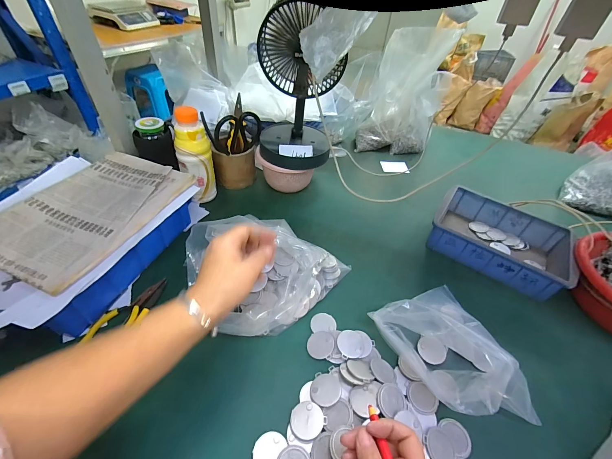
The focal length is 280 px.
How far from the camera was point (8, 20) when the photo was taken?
1.522 meters

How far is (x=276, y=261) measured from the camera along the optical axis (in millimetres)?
461

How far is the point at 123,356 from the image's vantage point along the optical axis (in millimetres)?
243

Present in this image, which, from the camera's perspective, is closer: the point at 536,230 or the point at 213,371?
the point at 213,371

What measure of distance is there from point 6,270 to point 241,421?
370 millimetres

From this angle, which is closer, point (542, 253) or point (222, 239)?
point (222, 239)

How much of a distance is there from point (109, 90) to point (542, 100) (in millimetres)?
2776

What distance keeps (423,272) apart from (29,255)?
635 mm

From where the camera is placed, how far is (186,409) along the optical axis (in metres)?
0.365

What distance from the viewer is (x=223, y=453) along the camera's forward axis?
0.331 meters

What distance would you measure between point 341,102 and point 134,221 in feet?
2.174

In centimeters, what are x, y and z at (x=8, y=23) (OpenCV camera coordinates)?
(-160.9, -111.7, 152.8)

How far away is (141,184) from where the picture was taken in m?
0.505

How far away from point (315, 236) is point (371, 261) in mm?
124

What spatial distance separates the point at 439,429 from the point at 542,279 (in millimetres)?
318

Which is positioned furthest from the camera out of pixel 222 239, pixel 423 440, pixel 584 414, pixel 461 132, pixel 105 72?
pixel 461 132

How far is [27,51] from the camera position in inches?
64.30

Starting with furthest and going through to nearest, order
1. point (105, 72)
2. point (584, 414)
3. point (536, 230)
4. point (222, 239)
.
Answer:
point (536, 230)
point (105, 72)
point (584, 414)
point (222, 239)

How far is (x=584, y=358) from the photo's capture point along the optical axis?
1.460 ft

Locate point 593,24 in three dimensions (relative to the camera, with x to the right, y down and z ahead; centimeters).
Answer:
(38.7, -27.6, 38.0)

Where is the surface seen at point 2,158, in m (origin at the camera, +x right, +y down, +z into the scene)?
(-1.618, -0.379, 1.505)

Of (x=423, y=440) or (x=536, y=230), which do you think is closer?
(x=423, y=440)

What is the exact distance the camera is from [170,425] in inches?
13.82
